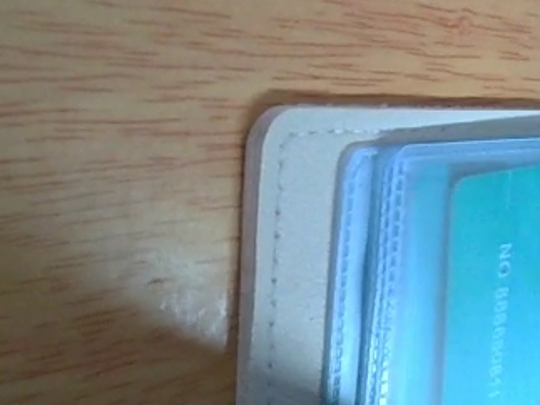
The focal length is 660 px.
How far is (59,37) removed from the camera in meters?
0.06

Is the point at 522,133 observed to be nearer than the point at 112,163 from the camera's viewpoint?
No

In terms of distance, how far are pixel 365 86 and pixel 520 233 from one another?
0.03m

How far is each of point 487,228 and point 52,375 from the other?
0.201ft

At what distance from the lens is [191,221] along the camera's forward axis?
3.00 inches

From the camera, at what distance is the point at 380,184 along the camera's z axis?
0.09 metres

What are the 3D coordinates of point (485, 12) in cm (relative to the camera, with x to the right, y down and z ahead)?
(3.2, -2.8, 9.7)

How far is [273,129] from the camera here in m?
0.08

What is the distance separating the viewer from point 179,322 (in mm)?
79

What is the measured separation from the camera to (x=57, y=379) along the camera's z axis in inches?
2.82

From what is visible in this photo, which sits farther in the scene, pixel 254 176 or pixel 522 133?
pixel 522 133

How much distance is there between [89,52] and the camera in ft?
0.22

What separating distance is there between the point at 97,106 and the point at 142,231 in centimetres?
1.4

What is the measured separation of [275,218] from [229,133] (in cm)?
1.2

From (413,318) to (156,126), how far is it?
4.5 cm

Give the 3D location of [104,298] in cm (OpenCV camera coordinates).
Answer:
(-1.8, 1.1, 7.3)

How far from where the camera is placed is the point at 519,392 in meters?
0.10

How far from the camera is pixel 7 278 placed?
6.6 centimetres

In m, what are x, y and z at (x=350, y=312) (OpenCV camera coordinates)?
(0.011, 0.015, 0.088)

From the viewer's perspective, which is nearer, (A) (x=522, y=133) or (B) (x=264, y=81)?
(B) (x=264, y=81)
